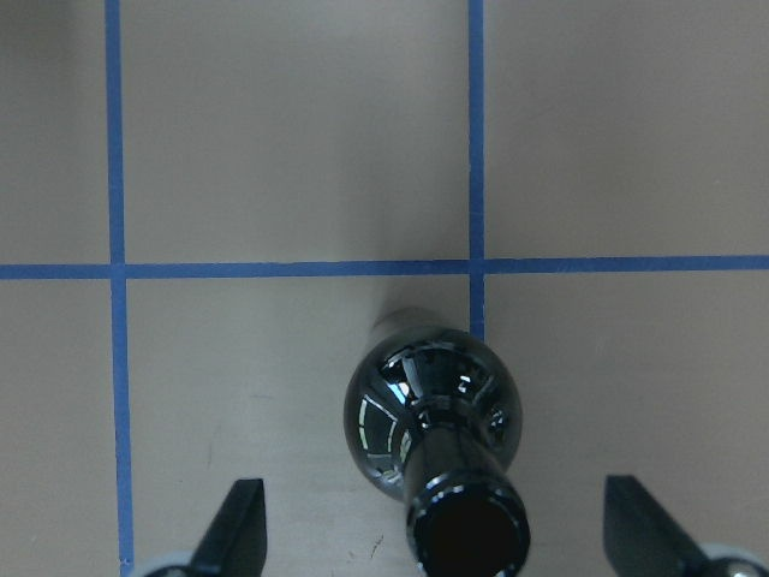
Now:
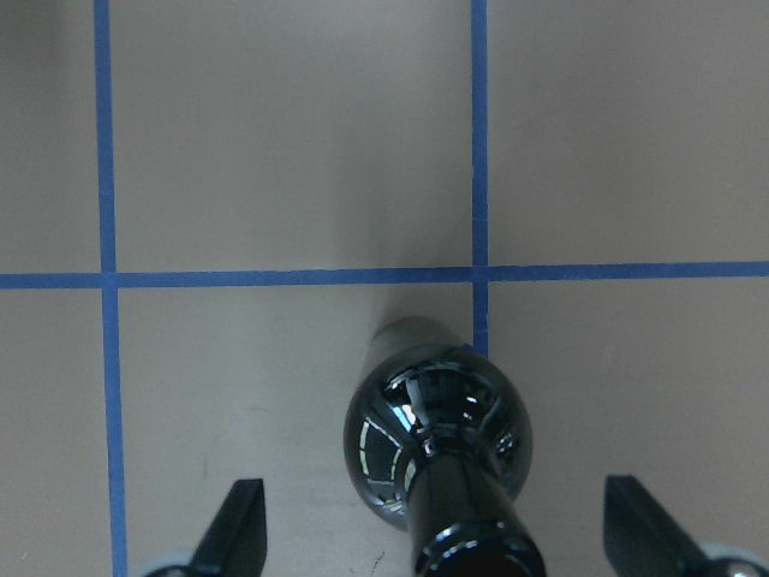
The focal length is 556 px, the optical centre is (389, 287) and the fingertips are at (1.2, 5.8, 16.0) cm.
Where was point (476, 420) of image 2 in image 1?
[469, 393]
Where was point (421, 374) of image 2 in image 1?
[416, 353]
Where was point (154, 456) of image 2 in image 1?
[160, 442]
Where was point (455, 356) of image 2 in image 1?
[450, 337]
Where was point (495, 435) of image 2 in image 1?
[487, 411]
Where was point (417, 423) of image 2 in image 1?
[412, 395]
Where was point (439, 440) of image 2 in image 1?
[433, 413]
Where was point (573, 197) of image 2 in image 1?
[568, 193]
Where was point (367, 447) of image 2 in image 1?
[365, 424]
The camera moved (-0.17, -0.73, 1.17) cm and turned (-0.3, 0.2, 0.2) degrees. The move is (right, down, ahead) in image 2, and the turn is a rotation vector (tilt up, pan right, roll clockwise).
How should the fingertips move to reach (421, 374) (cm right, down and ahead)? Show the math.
Match in image 1: (416, 353)
Lens distortion: small
With the camera's turn undone = (416, 353) rotated by (0.3, -0.2, -0.2) degrees = (414, 350)
Parallax in y = 350 - 374 = -24 px
Pixels from centre = 350 - 287 = 63 px
Depth = (focal length * move down - pixels from centre * move ahead) / parallax = (556 * (-0.73) - 63 * 1.17) / (-24) = (-405.88 - 73.71) / (-24) = -479.59 / (-24) = 20.0 cm
Right of the camera = (x - centre x) * depth / focal length = (421 - 389) * 20.0 / 556 = 1.2 cm
Down from the camera = (y - centre y) * depth / focal length = (374 - 287) * 20.0 / 556 = 3.1 cm
Offset = (right, down, depth) - fingertips = (1.2, 3.1, 20.0) - (1.2, 5.8, 16.0) = (0.0, -2.7, 4.0) cm
Would closing now pinch that exact spot? no
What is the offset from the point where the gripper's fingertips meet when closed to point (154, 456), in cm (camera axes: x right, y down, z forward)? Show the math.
Match in image 1: (160, 442)
Lens distortion: small
With the camera's turn undone = (160, 442) rotated by (0.3, -0.2, -0.2) degrees = (159, 440)
Parallax in y = 440 - 456 = -16 px
Pixels from centre = 440 - 287 = 153 px
Depth = (focal length * move down - pixels from centre * move ahead) / parallax = (556 * (-0.73) - 153 * 1.17) / (-16) = (-405.88 - 179.01) / (-16) = -584.89 / (-16) = 36.6 cm
Right of the camera = (x - centre x) * depth / focal length = (154 - 389) * 36.6 / 556 = -15.5 cm
Down from the camera = (y - centre y) * depth / focal length = (456 - 287) * 36.6 / 556 = 11.1 cm
Offset = (right, down, depth) - fingertips = (-15.5, 11.1, 36.6) - (1.2, 5.8, 16.0) = (-16.7, 5.3, 20.6) cm
Would closing now pinch that exact spot? no
